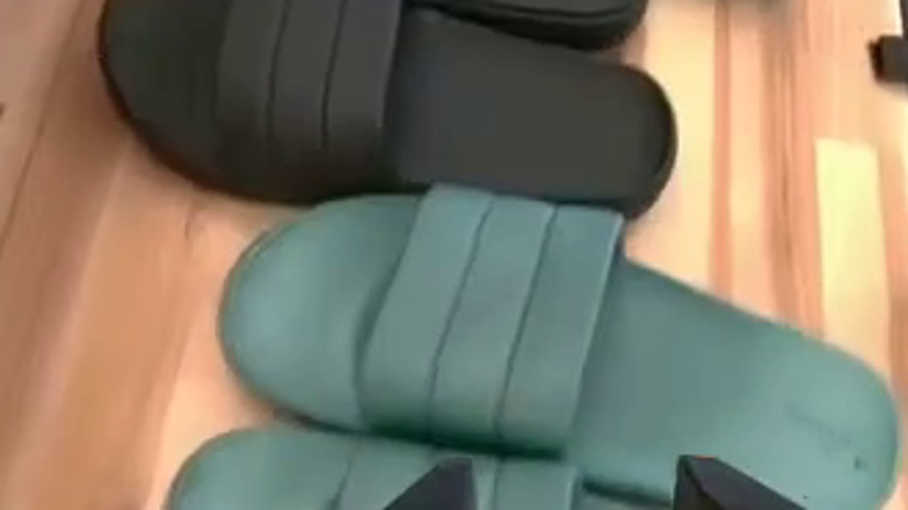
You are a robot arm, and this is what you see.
If the picture loses rows of pixels from its top, does the black slide at pixel (313,95) outlast the green slide at pixel (442,318)? Answer: No
Which way does the black slide at pixel (313,95) travel if it's shoved outward, away from the photo's middle, right or left? Answer: Left
